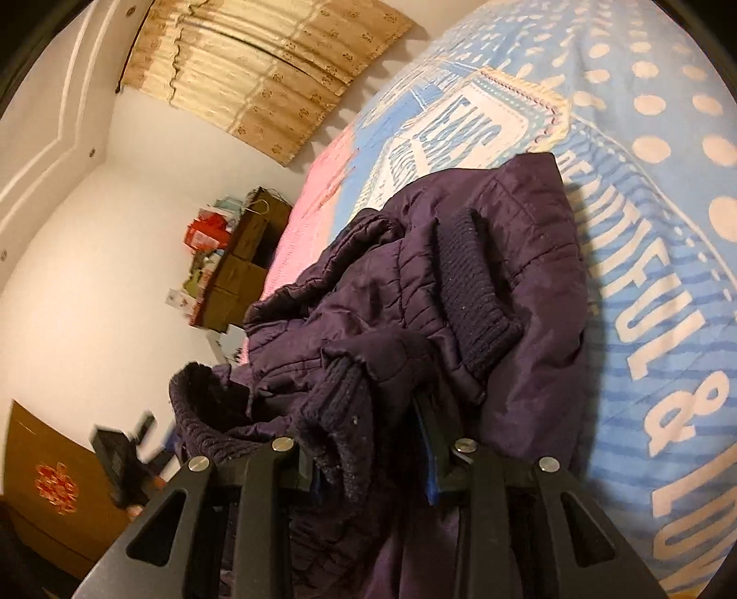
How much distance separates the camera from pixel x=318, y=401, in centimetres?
8.1
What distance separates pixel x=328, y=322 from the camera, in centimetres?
20.5
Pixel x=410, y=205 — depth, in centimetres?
21.0
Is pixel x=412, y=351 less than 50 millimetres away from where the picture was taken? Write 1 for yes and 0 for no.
0
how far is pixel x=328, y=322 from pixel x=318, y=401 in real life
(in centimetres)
12.6
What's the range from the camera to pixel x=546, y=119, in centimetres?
15.3
